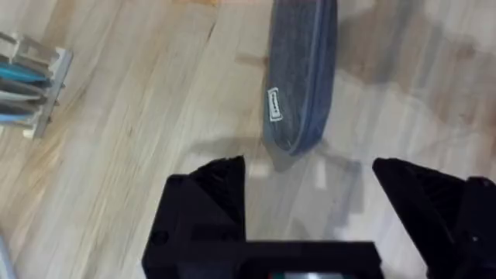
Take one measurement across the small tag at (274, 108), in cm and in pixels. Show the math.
Physical size ≈ 4.0 cm
Edges: (273, 87), (276, 121)
Size in the image = √((276 − 273)² + (121 − 87)²) = 34 px
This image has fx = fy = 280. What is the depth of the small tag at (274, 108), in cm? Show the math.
Depth = focal length × physical size / size in the image = 280 × 4.0 / 34 = 32.9 cm
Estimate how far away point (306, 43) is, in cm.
29.1
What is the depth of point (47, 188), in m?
0.381
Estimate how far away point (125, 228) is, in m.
0.370
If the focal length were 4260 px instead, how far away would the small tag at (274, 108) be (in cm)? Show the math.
Depth = focal length × physical size / size in the image = 4260 × 4.0 / 34 = 501.2 cm
